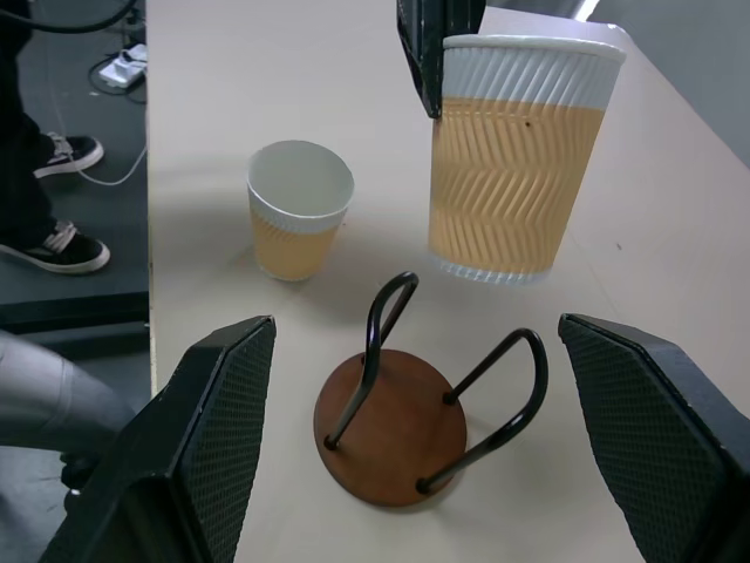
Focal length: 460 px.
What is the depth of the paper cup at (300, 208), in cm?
34.0
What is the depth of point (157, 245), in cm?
35.1
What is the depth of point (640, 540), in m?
0.074
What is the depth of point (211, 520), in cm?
6.6
